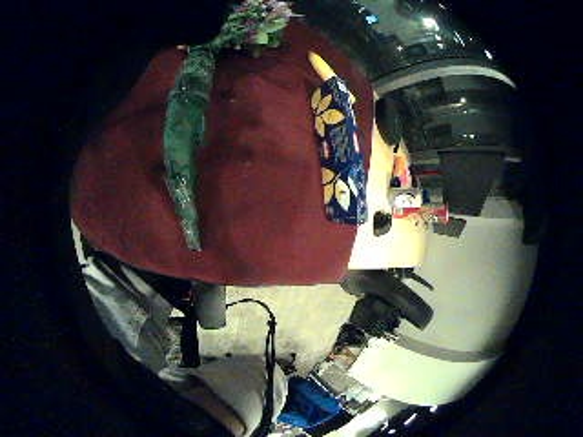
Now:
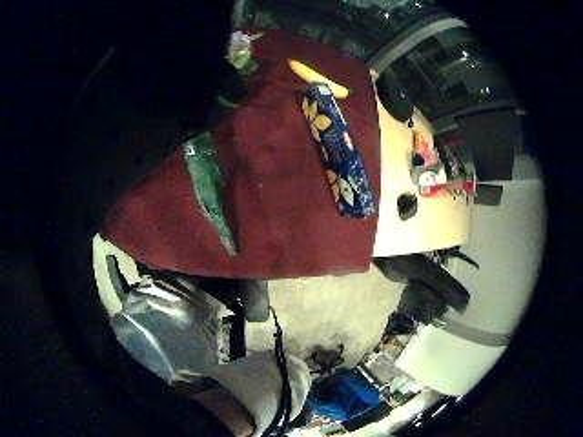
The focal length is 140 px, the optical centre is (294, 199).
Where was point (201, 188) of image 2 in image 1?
[175, 144]
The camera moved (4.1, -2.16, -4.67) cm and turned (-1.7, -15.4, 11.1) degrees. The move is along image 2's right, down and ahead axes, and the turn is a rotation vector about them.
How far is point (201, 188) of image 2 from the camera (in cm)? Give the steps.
In image 1: (175, 144)
Lens distortion: too large to triangulate
Estimated depth ≈ 18.2 cm
